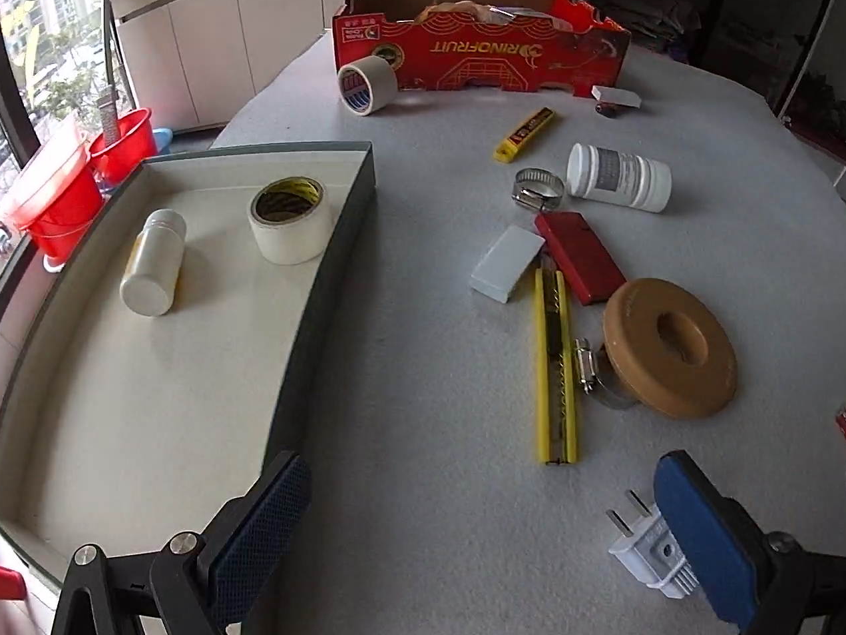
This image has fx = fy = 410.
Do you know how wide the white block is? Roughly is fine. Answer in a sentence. The white block is approximately 25 mm in width.
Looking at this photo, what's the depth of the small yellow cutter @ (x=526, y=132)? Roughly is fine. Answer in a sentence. The distance from the camera to the small yellow cutter @ (x=526, y=132) is 305 mm.
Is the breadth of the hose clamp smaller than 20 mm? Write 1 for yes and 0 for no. 0
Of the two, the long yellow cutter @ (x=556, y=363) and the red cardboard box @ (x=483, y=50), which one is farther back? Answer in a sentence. Between the long yellow cutter @ (x=556, y=363) and the red cardboard box @ (x=483, y=50), the greater distance from the camera belongs to the red cardboard box.
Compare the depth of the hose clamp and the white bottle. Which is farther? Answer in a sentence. Measured from the camera, the farther of the hose clamp and the white bottle is the hose clamp.
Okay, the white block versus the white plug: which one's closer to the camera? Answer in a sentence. The white block and the white plug differ in depth, and the closer of them is the white plug.
